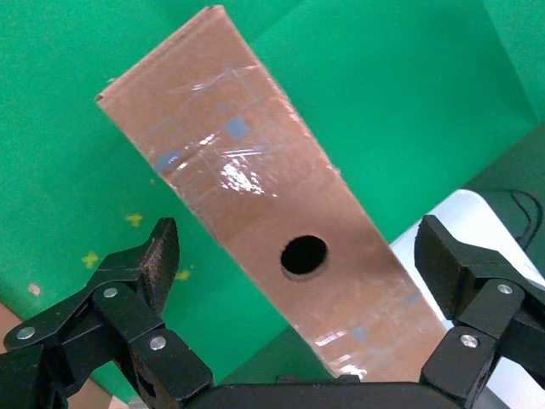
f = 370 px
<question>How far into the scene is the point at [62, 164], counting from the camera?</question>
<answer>Approx. 35.6 centimetres.</answer>
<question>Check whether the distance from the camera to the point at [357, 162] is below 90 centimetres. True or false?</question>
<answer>True.</answer>
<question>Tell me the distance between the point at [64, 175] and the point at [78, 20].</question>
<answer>Approx. 14.3 centimetres.</answer>
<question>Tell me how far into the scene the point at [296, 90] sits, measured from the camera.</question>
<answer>Approx. 37.2 centimetres.</answer>
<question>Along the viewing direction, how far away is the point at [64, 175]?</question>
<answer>Approx. 35.9 centimetres.</answer>
